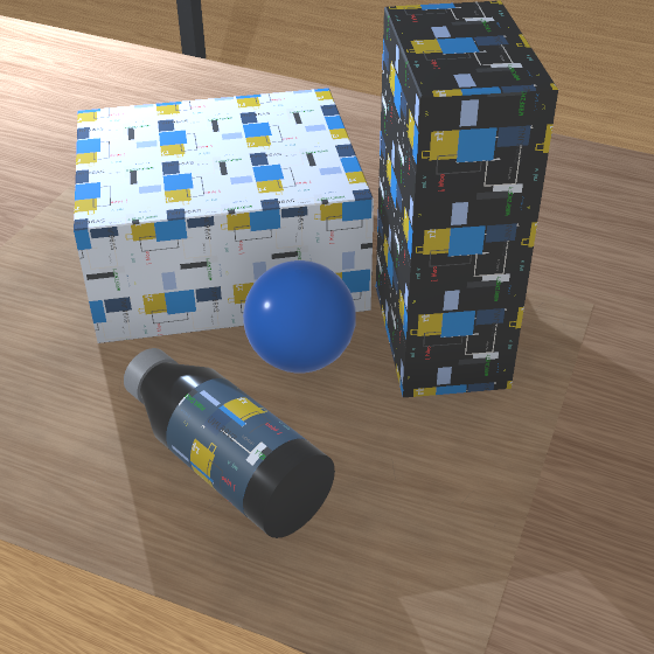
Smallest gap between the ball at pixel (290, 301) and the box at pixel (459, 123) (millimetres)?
23 mm

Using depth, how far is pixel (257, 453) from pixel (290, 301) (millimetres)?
104 mm

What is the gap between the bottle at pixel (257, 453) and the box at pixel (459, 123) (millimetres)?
82 mm

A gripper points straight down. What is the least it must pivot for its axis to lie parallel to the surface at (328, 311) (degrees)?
38°

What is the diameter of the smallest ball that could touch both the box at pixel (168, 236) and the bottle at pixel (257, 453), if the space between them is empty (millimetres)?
50 mm

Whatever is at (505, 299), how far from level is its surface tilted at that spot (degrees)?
90°

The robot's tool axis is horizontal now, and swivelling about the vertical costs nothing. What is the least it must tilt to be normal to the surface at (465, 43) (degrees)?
90°

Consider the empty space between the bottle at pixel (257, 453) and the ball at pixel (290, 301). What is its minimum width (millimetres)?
31 mm

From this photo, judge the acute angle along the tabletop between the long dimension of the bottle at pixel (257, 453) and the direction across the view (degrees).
46°

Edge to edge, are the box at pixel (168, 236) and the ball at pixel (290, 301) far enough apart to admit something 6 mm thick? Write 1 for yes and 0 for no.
0

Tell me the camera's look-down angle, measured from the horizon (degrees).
40°

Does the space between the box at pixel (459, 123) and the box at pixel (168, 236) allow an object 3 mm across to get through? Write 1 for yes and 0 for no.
1

